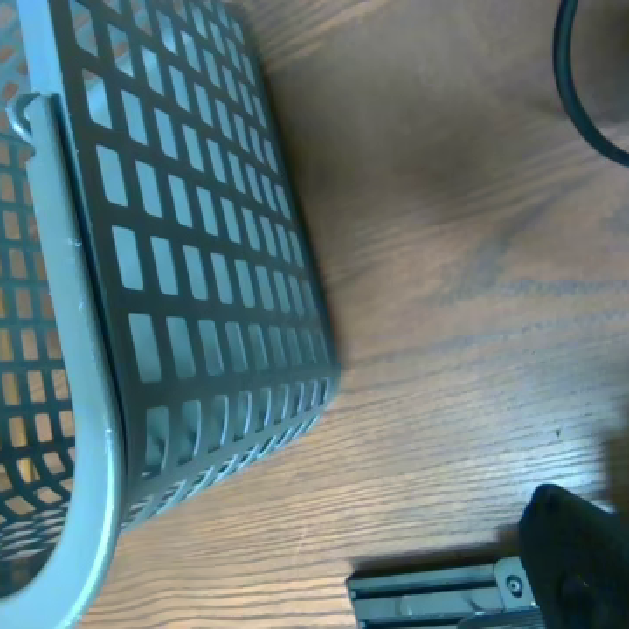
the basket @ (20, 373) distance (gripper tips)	34.1 centimeters.
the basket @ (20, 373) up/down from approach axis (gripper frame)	Down: 13.9 centimeters.
